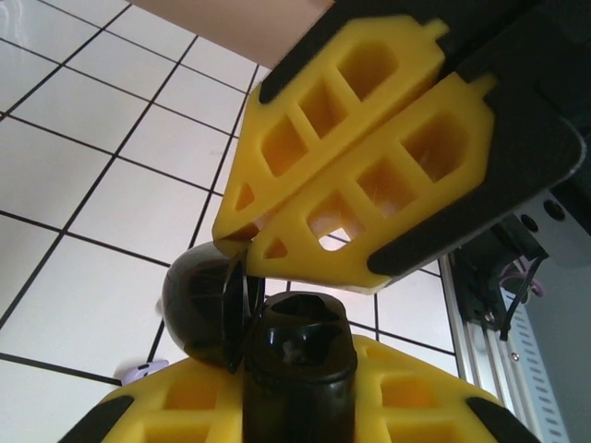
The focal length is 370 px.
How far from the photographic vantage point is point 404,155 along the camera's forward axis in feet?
0.224

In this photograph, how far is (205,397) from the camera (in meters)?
0.066

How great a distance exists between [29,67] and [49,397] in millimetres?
336

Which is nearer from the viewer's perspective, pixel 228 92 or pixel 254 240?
pixel 254 240

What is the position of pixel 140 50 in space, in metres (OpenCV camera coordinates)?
(-0.201, -0.228, 0.475)

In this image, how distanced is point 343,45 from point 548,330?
553 mm

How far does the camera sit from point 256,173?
0.083 m

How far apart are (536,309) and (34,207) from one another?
0.600 metres

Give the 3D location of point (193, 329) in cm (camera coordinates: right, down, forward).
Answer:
(-1.7, 1.8, 6.2)

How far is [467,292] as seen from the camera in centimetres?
44.7

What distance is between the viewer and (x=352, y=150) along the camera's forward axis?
73 mm

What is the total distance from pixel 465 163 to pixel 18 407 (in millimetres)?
284

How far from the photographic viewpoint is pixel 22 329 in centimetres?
24.7

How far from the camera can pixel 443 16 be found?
6.6 cm

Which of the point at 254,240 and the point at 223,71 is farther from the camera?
the point at 223,71

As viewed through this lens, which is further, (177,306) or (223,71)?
(223,71)

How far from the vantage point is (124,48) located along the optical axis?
0.464m

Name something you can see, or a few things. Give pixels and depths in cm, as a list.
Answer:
- glossy black charging case (295,355): 7.0 cm
